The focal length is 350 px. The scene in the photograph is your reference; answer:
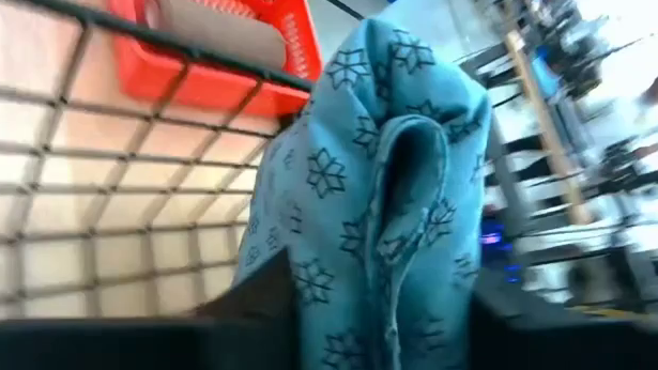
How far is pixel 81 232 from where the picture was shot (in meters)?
0.17

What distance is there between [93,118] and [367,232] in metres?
0.20

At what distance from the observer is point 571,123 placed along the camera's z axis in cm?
189.2

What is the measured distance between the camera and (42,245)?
161 millimetres

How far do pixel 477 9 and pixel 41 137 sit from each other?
3614 mm

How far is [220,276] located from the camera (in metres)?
0.22

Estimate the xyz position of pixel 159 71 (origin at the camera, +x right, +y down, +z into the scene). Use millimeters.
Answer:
(-92, -62, 186)

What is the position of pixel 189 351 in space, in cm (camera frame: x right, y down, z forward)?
(-1.4, 1.7, 3.4)

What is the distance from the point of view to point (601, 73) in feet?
7.17

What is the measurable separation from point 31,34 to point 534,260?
8.103 feet

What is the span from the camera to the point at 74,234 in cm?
17.2

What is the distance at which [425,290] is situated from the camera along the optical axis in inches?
2.74

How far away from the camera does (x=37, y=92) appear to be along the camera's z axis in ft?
0.58

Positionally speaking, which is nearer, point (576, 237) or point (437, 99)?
point (437, 99)

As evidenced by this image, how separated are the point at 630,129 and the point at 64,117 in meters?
2.71

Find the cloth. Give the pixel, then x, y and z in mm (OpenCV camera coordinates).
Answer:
(350, 298), at (4, 24, 72)

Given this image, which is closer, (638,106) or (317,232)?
(317,232)
